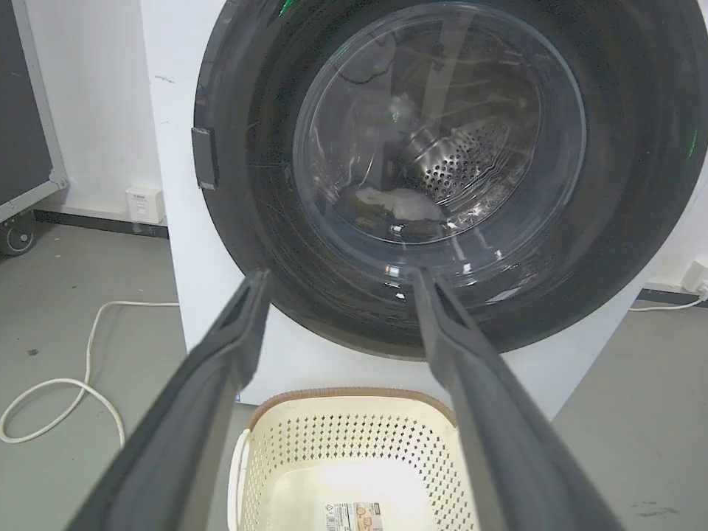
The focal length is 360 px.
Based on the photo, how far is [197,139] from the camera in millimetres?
353

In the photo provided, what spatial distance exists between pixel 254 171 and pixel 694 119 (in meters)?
0.42

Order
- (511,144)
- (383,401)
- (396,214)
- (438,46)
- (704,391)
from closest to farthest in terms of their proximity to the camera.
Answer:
(438,46) < (511,144) < (396,214) < (383,401) < (704,391)

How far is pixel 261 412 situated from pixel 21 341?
2.048 ft

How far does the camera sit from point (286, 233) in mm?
421

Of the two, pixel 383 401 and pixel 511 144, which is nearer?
pixel 511 144

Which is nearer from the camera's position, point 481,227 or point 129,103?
point 481,227

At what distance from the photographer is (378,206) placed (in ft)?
1.50

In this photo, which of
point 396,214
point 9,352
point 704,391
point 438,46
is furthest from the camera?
point 704,391

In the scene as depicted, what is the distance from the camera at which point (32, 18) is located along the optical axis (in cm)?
79.3

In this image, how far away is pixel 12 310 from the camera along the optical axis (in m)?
0.79

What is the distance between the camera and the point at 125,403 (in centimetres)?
63.7

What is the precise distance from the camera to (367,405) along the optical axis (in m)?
0.55

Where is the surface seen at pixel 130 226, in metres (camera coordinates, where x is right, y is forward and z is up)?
(-0.703, 1.109, 0.123)

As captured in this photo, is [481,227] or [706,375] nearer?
[481,227]

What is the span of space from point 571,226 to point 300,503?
52.6 cm

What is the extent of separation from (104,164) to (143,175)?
0.12m

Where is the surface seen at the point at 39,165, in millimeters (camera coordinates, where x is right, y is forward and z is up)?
(-848, 919, 269)

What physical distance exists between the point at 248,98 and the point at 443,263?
0.981 feet

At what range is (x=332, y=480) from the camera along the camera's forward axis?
1.854 feet

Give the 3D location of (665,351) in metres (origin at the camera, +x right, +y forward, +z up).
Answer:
(0.812, 0.929, -0.225)

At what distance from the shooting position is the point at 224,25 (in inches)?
12.12

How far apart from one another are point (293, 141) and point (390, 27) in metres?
0.15
